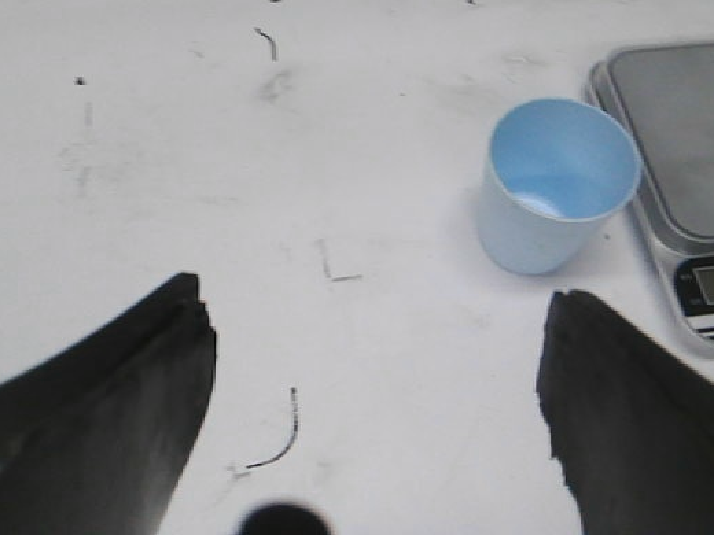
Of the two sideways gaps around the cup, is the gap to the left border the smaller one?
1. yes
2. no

2

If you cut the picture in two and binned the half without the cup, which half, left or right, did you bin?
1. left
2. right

1

